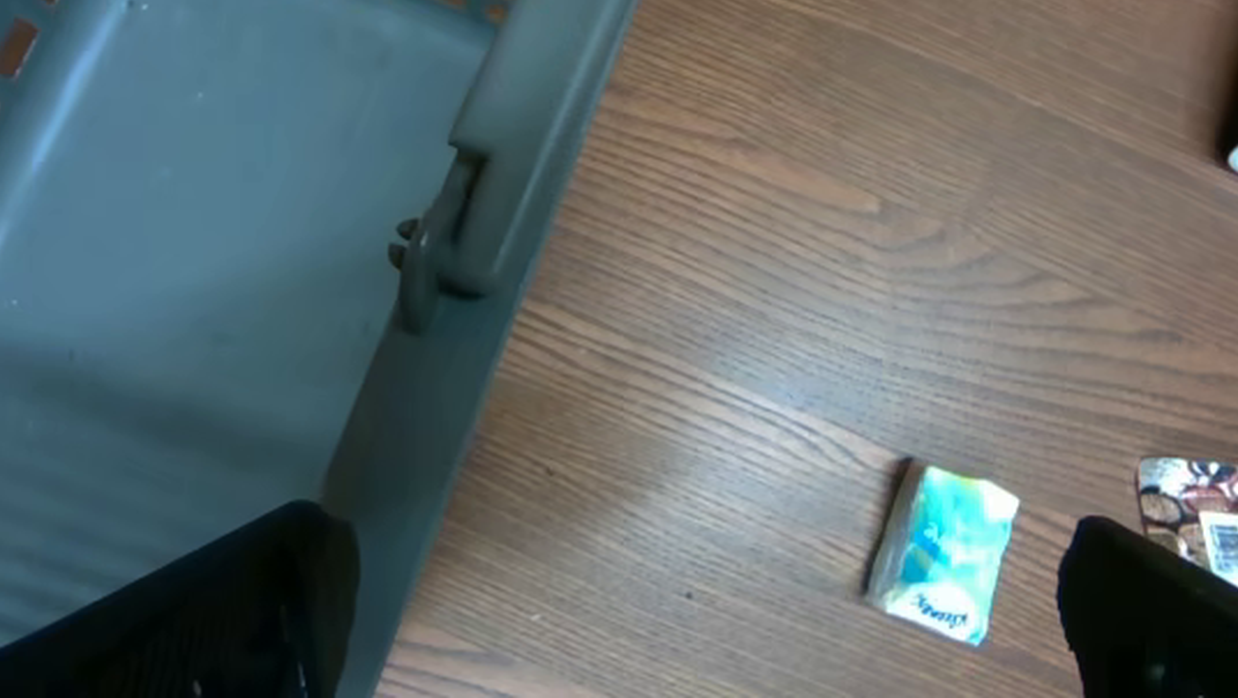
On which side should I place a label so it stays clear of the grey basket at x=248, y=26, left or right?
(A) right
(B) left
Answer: A
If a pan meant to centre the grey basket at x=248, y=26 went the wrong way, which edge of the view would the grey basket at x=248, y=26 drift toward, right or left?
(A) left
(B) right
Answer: A
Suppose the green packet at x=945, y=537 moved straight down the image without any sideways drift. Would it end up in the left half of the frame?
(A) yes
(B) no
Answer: B
